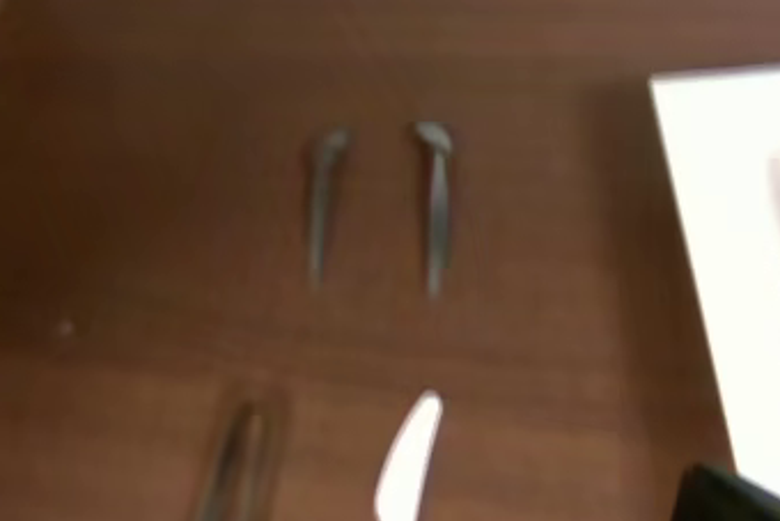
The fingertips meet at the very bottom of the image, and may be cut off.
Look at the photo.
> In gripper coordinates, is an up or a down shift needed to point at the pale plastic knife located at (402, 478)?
Go down.
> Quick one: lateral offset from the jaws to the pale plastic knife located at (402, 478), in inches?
Should be 1.6 inches to the right.
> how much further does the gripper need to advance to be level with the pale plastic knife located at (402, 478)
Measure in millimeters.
Approximately 238 millimeters.
